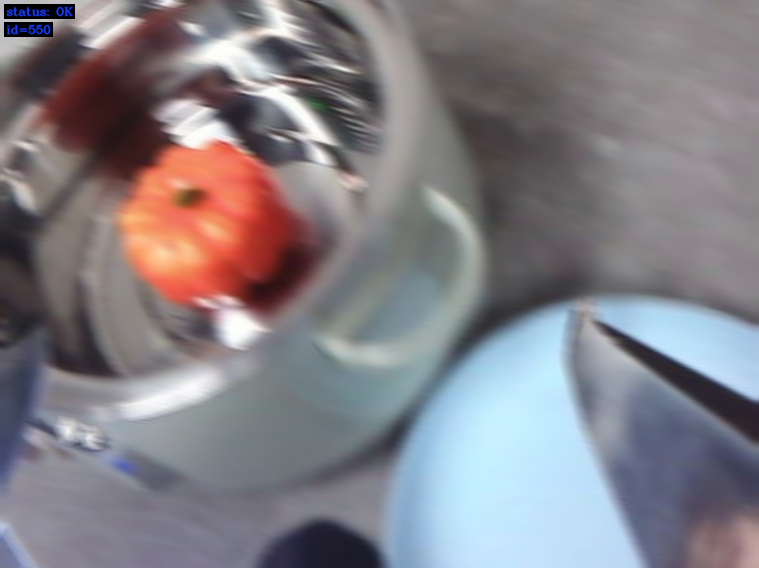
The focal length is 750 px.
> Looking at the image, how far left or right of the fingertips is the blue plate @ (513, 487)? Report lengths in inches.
The left/right displacement of the blue plate @ (513, 487) relative to the tool tip is 3.5 inches right.
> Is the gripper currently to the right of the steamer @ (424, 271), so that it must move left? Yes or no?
No.
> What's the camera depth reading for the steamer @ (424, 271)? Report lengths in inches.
The distance between the camera and the steamer @ (424, 271) comes out to 11.2 inches.
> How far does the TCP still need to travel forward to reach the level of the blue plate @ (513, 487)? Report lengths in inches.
Along the gripper's pointing direction, the blue plate @ (513, 487) lies ahead of the fingertips by 5.6 inches.
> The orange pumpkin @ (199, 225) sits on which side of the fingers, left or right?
To grasp the orange pumpkin @ (199, 225), the jaws have to slide left.
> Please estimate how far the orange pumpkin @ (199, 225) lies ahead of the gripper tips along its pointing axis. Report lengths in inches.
The forward offset of the orange pumpkin @ (199, 225) from the gripper's fingertips along the gripper's pointing direction is 7.6 inches.
